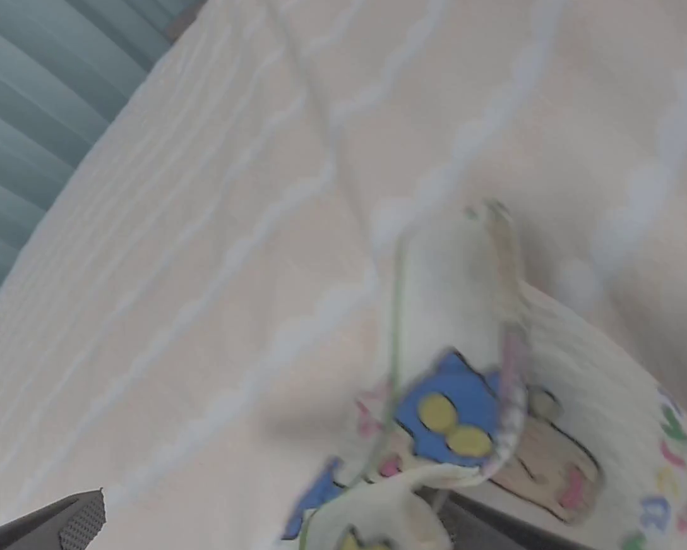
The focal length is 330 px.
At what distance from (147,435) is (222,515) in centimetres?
8.2

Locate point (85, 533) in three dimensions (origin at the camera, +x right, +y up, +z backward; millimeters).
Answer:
(-65, -69, -51)

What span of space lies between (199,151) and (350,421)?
301mm

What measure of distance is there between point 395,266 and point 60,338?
38.4 centimetres

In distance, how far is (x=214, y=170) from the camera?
271 millimetres

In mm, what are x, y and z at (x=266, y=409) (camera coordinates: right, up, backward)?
(-34, -63, -142)

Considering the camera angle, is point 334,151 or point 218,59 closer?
point 334,151

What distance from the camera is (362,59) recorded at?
8.43 inches

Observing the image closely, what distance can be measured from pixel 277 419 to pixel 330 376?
0.105 ft

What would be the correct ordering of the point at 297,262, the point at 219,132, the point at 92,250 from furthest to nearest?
the point at 92,250 > the point at 219,132 > the point at 297,262

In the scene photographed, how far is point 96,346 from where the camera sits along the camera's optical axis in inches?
9.35

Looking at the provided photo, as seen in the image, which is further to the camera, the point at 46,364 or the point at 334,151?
the point at 46,364

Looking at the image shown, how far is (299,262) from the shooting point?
0.178 meters

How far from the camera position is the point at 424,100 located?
0.593 ft

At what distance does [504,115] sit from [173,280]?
0.235 metres

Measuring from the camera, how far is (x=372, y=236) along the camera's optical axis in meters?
0.160

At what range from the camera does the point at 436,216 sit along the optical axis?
0.500ft

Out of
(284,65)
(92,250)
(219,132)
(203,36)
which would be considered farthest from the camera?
(203,36)

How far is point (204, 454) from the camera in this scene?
14.4 centimetres

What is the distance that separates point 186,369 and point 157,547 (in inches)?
4.39

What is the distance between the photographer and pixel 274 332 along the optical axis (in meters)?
0.164

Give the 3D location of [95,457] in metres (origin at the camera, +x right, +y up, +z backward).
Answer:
(-0.183, -0.136, -0.173)
